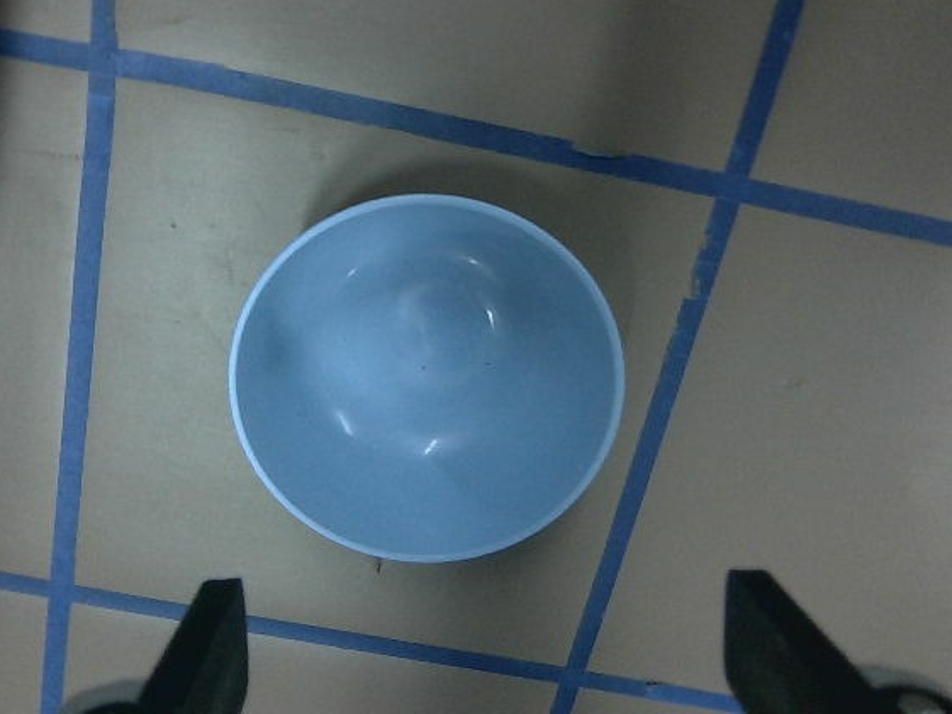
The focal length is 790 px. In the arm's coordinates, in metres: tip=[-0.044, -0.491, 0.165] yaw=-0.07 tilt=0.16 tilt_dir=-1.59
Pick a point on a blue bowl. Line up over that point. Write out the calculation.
Blue bowl: at (426, 367)
Spot straight below the gripper: (448, 345)
Gap right in the image ≈ -0.008 m
Gap up in the image ≈ -0.010 m
Image right, in the arm's axes = (cos(yaw), sin(yaw)) = (cos(-0.07), sin(-0.07)) = (0.998, -0.070)
Image up, in the arm's axes = (-sin(yaw), cos(yaw)) = (0.070, 0.998)
Move = gap right × image right + gap up × image up = -0.008 × (0.998, -0.070) + (-0.010) × (0.070, 0.998) = (-0.009, -0.009) m
Goal = tip + move = (-0.044, -0.491) + (-0.009, -0.009) = (-0.053, -0.500) m
Distance to move = √((-0.009)² + (-0.009)²) = 0.013 m
Lined up before the move (within 0.02 m)? 0.013 < 0.02, so yes
